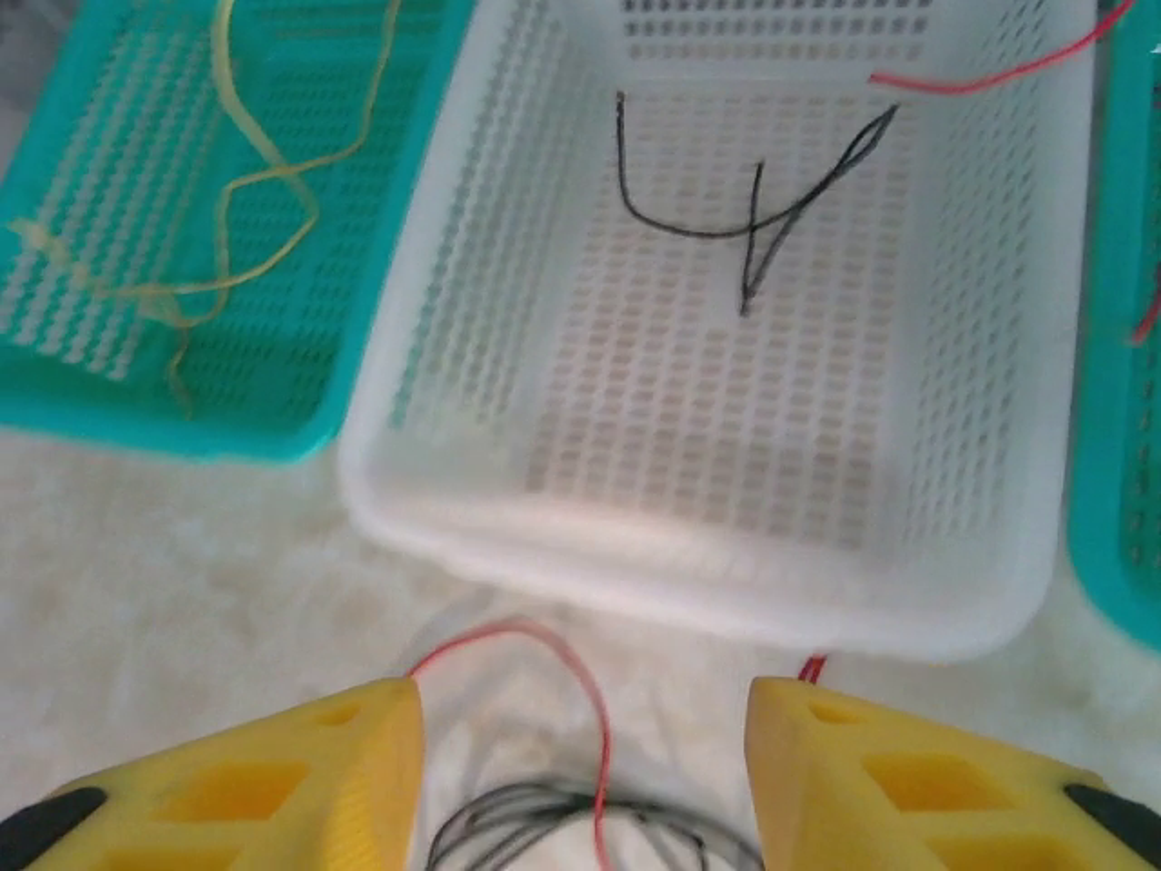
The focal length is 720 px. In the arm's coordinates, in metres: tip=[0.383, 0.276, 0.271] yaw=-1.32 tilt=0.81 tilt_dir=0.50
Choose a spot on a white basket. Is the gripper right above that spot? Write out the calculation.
White basket: at (726, 608)
Where the gripper would land: (723, 692)
Gap right in the picture ≈ 0.009 m
Gap up in the picture ≈ 0.028 m
Picture right, in the arm's axes = (cos(yaw), sin(yaw)) = (cos(-1.32), sin(-1.32)) = (0.248, -0.969)
Picture up, in the arm's axes = (-sin(yaw), cos(yaw)) = (0.969, 0.248)
Move = gap right · picture right + gap up · picture up = 0.009 · (0.248, -0.969) + 0.028 · (0.969, 0.248) = (0.029, -0.002) m
New position = tip + move = (0.383, 0.276) + (0.029, -0.002) = (0.412, 0.274) m
Distance to move = √(0.029² + (-0.002)²) = 0.029 m
Lined up (within 0.02 m)? 0.029 ≥ 0.02, so no
